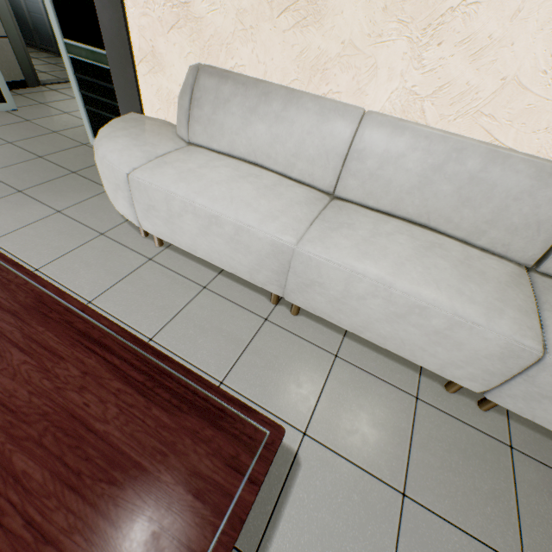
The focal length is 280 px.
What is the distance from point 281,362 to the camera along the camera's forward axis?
1632 mm

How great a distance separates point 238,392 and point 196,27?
2.42 m

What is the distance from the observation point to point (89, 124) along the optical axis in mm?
3080

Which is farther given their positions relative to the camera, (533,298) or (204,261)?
(204,261)

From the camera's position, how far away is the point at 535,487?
4.43 ft

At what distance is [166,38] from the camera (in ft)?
6.74

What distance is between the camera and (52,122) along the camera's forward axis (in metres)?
3.54

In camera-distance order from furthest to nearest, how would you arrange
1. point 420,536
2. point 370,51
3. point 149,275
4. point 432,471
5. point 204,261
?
point 204,261 → point 149,275 → point 370,51 → point 432,471 → point 420,536

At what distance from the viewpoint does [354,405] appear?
1511 mm

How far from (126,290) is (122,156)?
2.96ft

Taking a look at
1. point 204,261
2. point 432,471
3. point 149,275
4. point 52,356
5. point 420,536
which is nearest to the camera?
point 52,356

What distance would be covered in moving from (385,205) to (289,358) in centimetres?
111

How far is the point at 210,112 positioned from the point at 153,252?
3.61ft

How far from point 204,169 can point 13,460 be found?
5.37 feet

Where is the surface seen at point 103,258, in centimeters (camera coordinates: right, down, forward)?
(-127, -13, 202)

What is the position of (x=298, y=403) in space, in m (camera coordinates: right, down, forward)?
(0.12, 0.68, 1.48)

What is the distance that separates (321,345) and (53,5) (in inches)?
144

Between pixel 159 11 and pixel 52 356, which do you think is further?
pixel 159 11

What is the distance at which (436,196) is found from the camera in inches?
62.1

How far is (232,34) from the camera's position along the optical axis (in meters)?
1.84

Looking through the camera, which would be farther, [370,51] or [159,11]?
[159,11]

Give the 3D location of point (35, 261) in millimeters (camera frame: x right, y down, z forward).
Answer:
(-1664, -99, 1912)

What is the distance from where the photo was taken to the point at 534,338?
123 centimetres
